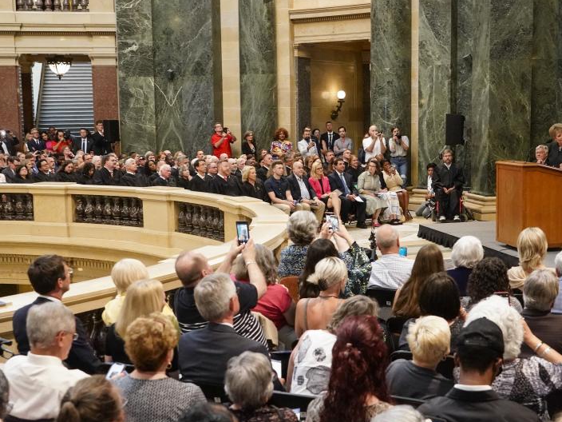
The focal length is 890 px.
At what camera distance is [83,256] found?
50.1 ft

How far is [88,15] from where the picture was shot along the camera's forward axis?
26.6 meters

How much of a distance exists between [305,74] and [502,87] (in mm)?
8844

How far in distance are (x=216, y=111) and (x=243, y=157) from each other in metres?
4.18

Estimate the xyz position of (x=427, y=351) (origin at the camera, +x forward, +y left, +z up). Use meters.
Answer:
(3.99, -0.66, -0.63)

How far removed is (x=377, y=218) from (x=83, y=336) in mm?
11482

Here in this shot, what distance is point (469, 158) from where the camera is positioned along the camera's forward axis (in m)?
17.4

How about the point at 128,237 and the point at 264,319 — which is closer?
the point at 264,319

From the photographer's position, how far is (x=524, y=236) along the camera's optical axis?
634cm

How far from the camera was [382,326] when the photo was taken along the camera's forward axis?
5.47m

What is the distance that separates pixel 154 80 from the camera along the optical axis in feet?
65.7

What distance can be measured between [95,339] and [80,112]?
28312 mm

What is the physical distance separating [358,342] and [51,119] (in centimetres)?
3202

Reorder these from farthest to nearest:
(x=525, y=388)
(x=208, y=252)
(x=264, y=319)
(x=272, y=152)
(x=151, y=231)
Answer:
(x=272, y=152), (x=151, y=231), (x=208, y=252), (x=264, y=319), (x=525, y=388)

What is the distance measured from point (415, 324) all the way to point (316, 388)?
1.96ft

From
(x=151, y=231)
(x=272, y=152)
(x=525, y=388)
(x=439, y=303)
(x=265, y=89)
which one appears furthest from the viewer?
(x=265, y=89)

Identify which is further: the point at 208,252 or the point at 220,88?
the point at 220,88

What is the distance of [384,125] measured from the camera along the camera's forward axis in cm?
1913

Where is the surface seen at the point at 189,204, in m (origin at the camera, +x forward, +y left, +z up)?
(13.40, 1.38, 0.10)

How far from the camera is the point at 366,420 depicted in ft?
11.2

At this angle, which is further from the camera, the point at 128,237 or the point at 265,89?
the point at 265,89

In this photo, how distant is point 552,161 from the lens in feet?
35.7

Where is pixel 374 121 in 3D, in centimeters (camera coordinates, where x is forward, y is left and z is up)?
(1947, -204, 197)
